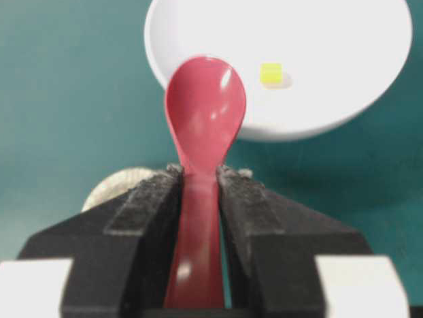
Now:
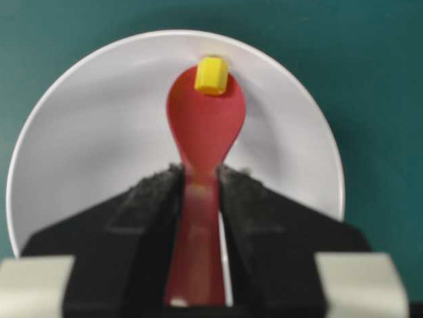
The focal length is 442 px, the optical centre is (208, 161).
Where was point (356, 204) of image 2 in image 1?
[415, 87]
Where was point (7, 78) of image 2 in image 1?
[123, 15]
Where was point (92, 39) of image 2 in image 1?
out of view
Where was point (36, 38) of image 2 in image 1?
out of view
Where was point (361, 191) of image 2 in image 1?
[418, 78]
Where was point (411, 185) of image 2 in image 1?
out of view
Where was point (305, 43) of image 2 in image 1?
out of view
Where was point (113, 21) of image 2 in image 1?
out of view
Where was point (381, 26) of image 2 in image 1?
out of view
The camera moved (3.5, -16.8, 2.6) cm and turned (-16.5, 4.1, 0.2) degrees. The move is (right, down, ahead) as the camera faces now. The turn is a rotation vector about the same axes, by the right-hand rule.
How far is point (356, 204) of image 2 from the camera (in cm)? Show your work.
Match in image 1: (415, 87)
Lens distortion: small
With the camera's turn undone = (415, 87) rotated by (16.5, -4.1, -0.2) degrees = (394, -51)
Shift in y = -51 - 204 = -255 px
Pixels from centre = -51 - 161 = -212 px
Depth = (focal length · move down - pixels from centre · move ahead) / shift = (442 · (-16.8) - (-212) · 2.6) / (-255) = (-7425.6 - (-551.2)) / (-255) = -6874.4 / (-255) = 27.0 cm
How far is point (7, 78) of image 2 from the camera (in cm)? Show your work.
Match in image 1: (123, 15)
Lens distortion: small
With the camera's turn undone = (123, 15) rotated by (16.5, -4.1, -0.2) degrees = (72, -150)
Shift in y = -150 - 78 = -228 px
Pixels from centre = -150 - 161 = -311 px
Depth = (focal length · move down - pixels from centre · move ahead) / shift = (442 · (-16.8) - (-311) · 2.6) / (-228) = (-7425.6 - (-808.6)) / (-228) = -6617 / (-228) = 29.0 cm
